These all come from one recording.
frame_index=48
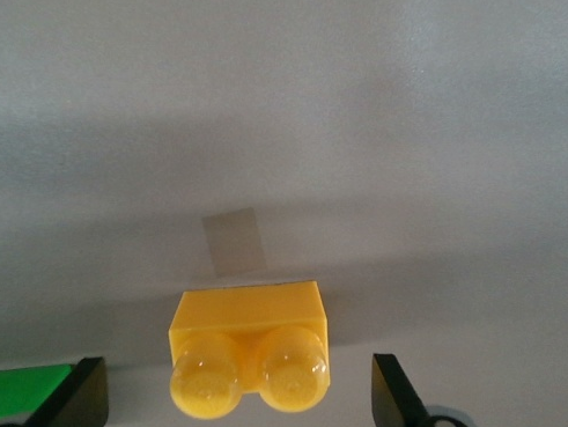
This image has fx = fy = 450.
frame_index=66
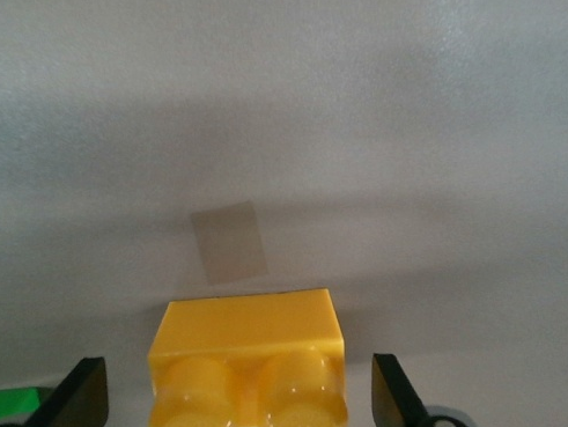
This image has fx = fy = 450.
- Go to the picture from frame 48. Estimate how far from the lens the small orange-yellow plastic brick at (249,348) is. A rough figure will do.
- The distance from the camera to the small orange-yellow plastic brick at (249,348) is 19 cm.
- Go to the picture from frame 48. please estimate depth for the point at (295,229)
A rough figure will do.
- The point at (295,229) appears at a camera distance of 21 cm.
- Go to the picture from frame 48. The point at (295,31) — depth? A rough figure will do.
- Measured from the camera, the point at (295,31) is 19 cm away.
